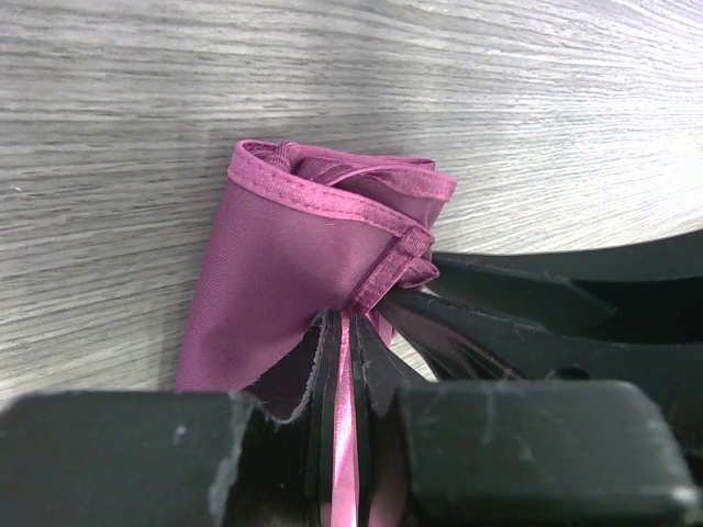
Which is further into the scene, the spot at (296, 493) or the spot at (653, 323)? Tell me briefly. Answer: The spot at (653, 323).
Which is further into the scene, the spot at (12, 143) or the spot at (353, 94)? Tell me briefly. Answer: The spot at (353, 94).
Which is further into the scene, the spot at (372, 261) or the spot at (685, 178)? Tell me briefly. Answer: The spot at (685, 178).
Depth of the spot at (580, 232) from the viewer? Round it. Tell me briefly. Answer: 27 cm or so.
